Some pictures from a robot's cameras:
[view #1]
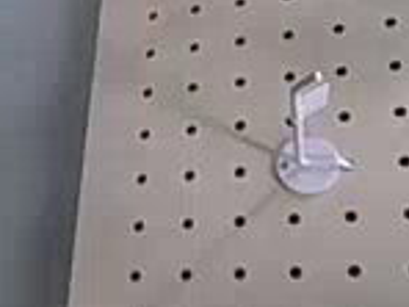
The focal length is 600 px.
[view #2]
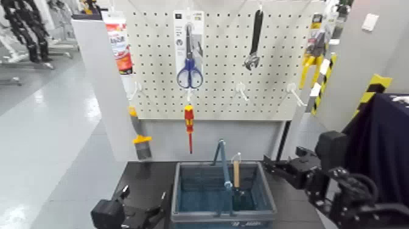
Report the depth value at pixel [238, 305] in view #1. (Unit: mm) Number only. 306
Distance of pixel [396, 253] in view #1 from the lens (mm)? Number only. 301
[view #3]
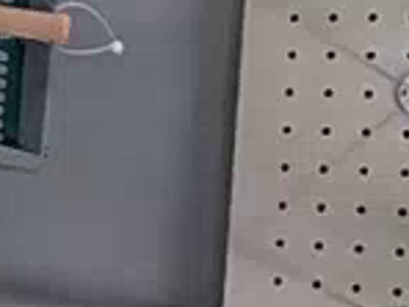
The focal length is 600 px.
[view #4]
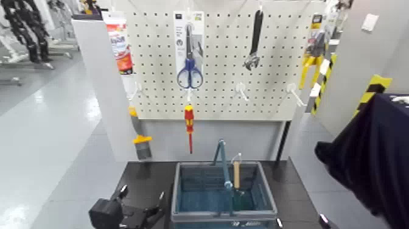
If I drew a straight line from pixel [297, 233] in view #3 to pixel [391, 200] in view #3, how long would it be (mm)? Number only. 72
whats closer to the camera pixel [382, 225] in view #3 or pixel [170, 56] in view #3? pixel [382, 225] in view #3
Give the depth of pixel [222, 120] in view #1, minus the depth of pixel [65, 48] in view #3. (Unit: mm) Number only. -158
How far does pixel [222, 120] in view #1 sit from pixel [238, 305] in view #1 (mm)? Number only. 109
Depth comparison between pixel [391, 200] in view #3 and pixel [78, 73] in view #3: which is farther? pixel [78, 73] in view #3
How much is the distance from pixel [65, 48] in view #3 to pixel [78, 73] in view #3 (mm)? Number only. 36
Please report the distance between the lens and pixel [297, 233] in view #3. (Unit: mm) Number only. 454
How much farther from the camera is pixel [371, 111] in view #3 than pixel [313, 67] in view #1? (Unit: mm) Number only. 103
